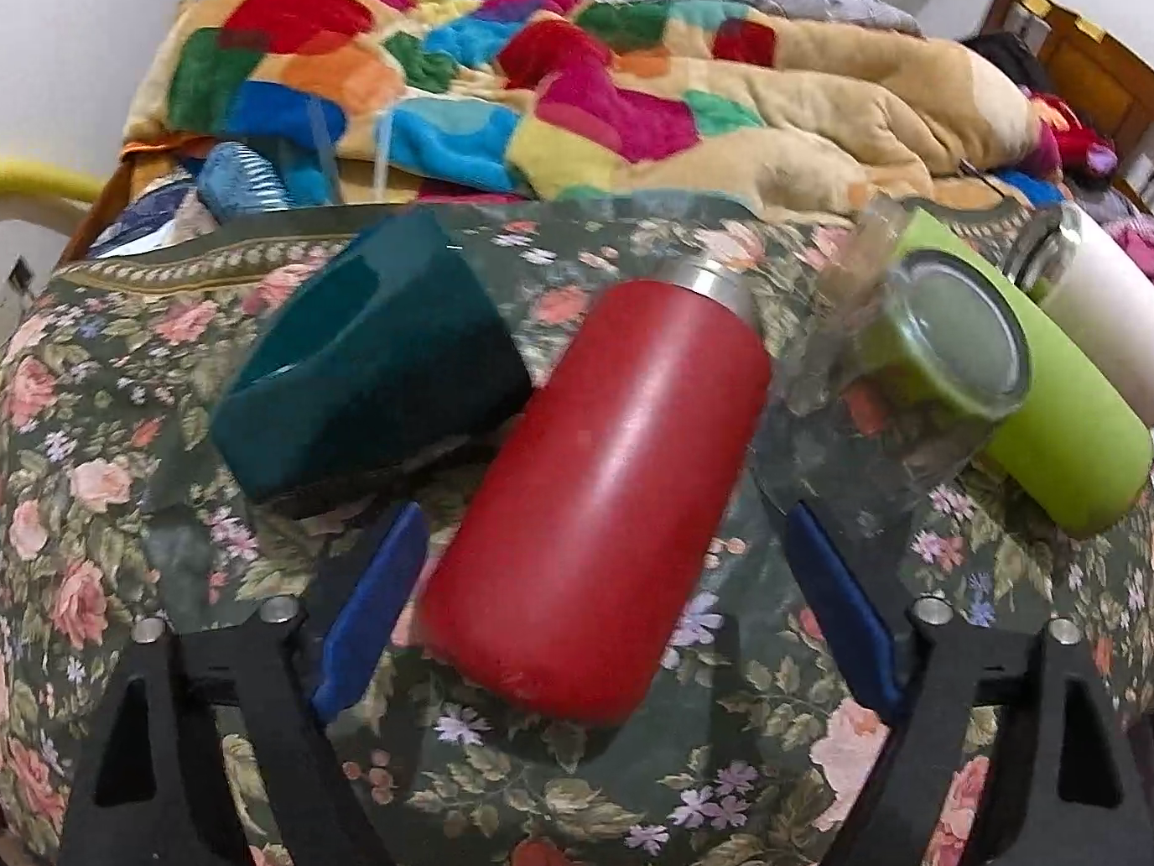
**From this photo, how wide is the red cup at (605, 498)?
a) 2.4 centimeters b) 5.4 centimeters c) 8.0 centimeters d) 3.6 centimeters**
b

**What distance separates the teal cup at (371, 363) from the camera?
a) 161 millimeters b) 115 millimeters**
b

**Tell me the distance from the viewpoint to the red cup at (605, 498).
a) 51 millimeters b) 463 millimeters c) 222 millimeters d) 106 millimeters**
d

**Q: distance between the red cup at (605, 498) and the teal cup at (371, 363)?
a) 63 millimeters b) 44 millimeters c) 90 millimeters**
a

